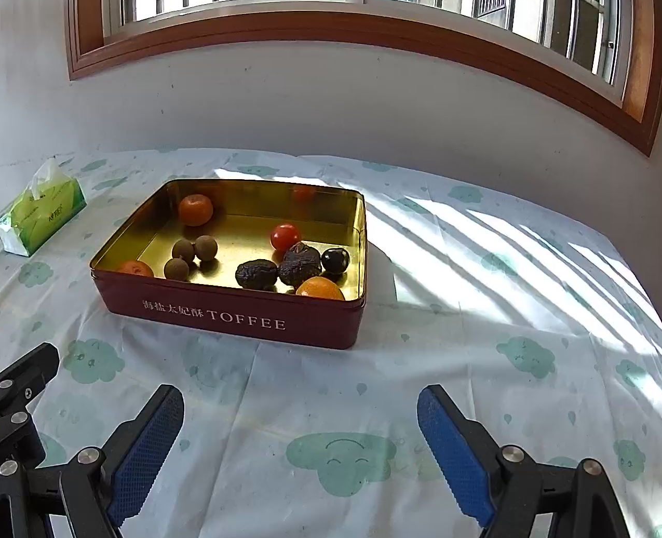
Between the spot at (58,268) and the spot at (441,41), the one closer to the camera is the spot at (58,268).
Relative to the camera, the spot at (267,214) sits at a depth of 0.375 m.
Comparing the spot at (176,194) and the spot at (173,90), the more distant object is the spot at (173,90).
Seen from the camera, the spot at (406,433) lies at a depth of 0.192 m.
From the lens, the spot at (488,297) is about 0.309 m away.
